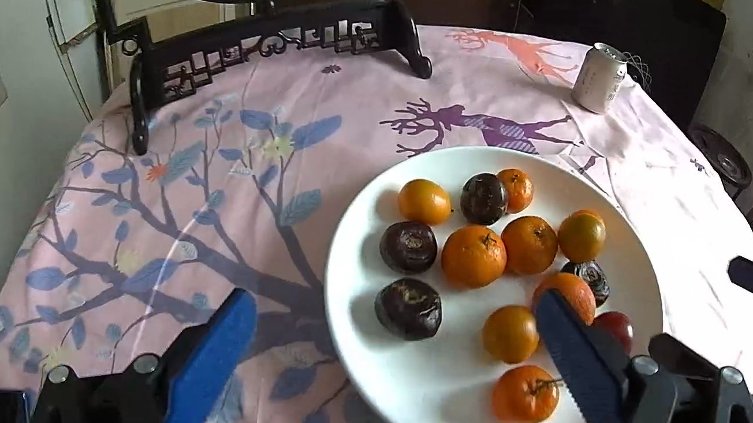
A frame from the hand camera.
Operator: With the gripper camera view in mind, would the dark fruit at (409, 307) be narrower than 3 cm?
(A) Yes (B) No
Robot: (B)
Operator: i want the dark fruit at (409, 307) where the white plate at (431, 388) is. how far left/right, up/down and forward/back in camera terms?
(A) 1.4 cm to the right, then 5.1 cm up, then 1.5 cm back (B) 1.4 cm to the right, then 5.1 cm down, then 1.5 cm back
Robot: (B)
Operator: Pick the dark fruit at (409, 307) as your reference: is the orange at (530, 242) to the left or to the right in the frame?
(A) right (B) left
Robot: (A)
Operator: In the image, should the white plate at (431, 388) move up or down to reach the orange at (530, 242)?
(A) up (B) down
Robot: (A)
